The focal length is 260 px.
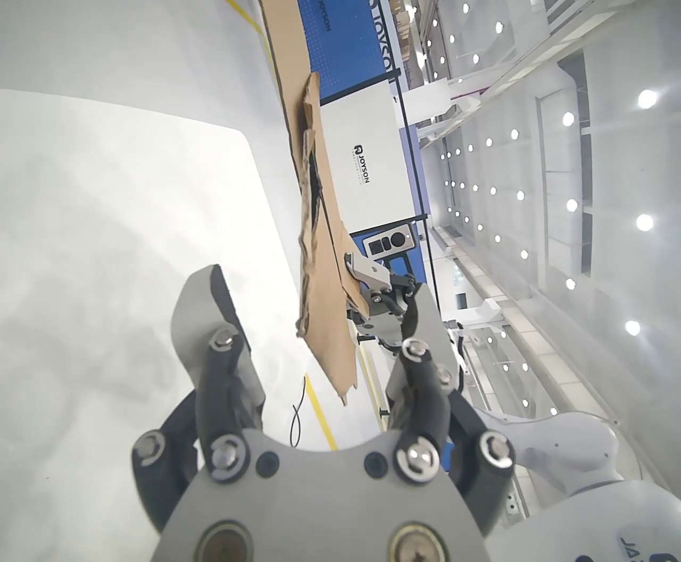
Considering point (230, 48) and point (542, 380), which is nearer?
point (230, 48)

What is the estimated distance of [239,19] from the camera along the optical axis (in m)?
1.974

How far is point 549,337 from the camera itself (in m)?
4.776

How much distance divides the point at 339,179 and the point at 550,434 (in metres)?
2.887

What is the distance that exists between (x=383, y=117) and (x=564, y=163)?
374.4 cm

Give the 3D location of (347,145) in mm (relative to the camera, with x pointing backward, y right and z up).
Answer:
(-2732, 235, 1527)

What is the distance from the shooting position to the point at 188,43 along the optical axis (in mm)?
1340

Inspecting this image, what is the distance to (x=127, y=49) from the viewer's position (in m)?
0.963

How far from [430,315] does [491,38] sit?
729.8 centimetres

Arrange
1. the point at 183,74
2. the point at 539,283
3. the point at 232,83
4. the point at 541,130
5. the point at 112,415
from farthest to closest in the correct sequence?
the point at 539,283
the point at 541,130
the point at 232,83
the point at 183,74
the point at 112,415

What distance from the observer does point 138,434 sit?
255mm

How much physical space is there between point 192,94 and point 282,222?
3.316 ft

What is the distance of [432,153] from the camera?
675.0cm

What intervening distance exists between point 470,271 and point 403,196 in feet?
15.528

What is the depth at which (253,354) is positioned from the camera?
47.4 cm

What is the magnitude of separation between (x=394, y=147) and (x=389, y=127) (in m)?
0.198

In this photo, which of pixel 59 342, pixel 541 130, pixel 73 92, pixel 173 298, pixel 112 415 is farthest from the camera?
pixel 541 130

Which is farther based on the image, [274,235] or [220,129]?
[274,235]

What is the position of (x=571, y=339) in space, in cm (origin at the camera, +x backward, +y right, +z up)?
(-428.0, 438.6, -95.2)

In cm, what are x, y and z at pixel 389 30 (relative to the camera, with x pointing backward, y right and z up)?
(-233.0, 62.8, 249.9)

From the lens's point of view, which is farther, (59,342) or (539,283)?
(539,283)

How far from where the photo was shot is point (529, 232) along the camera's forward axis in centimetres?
501.8

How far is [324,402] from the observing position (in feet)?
7.206
